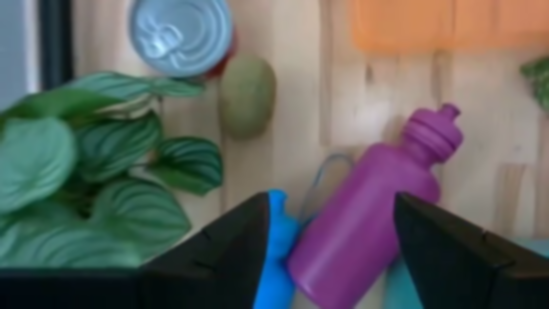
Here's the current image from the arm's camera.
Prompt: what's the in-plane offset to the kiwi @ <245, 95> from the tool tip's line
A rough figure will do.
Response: Left: 2 inches / up: 0 inches

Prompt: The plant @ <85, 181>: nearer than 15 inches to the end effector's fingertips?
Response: Yes

